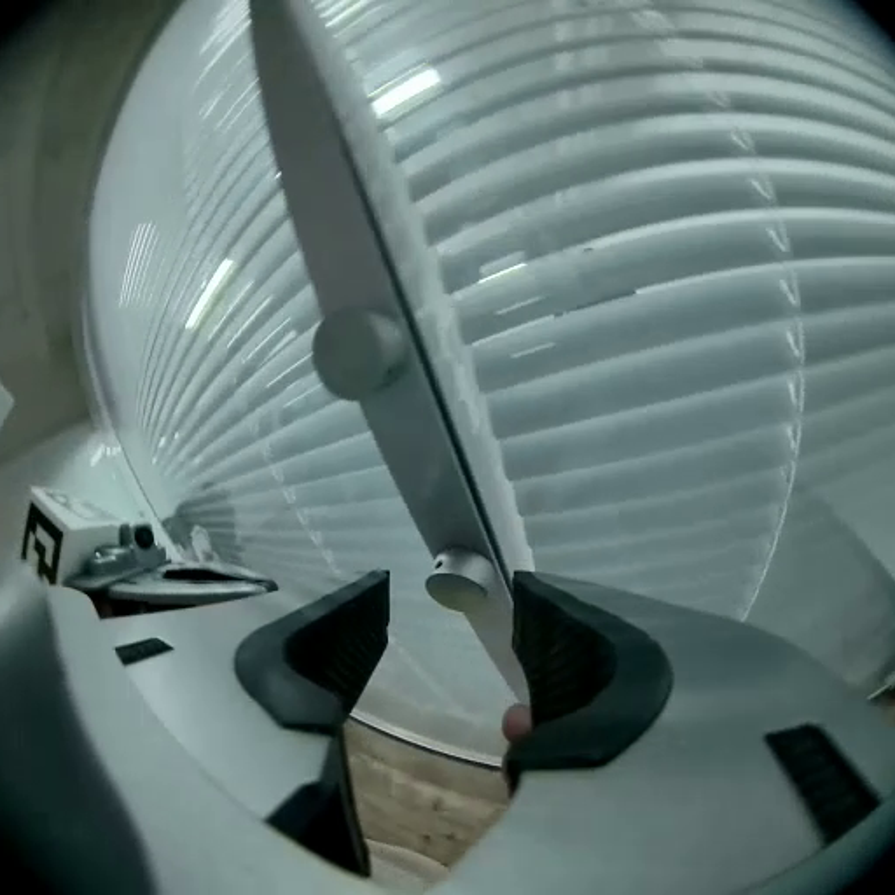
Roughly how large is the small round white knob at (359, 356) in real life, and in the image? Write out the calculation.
Actual size ≈ 3.4 cm
Edges: (359, 308), (359, 399)
Apparent size = 399 - 308 = 91 px
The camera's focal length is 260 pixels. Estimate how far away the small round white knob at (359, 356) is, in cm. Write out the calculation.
Depth = focal length * actual size / apparent size = 260 * 3.4 / 91 = 9.7 cm
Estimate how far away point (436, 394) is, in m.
0.109
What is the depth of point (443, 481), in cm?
11.5
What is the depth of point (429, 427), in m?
0.110
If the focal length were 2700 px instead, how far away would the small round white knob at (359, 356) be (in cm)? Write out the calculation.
Depth = focal length * actual size / apparent size = 2700 * 3.4 / 91 = 100.9 cm
